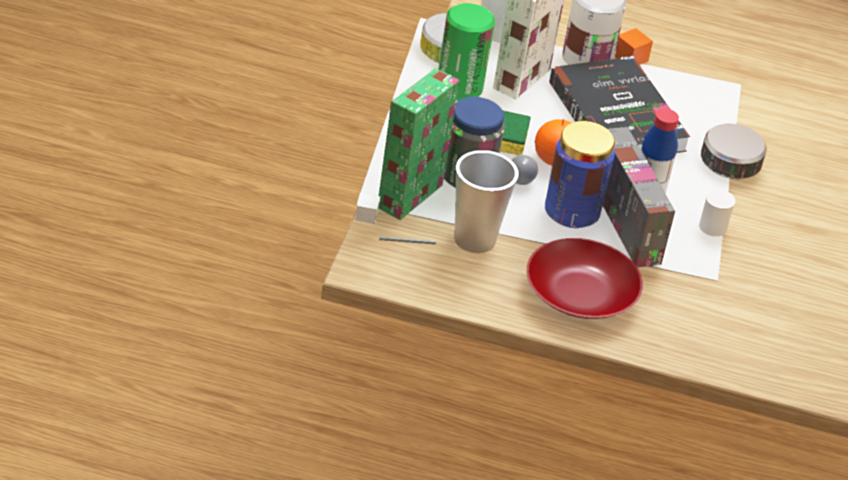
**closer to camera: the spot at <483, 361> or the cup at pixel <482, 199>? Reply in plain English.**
The cup at pixel <482, 199>, I think.

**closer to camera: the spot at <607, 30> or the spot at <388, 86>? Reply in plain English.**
The spot at <607, 30>, I think.

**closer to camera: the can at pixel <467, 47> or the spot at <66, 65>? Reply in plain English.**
The can at pixel <467, 47>, I think.

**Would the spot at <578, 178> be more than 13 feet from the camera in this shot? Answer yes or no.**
No

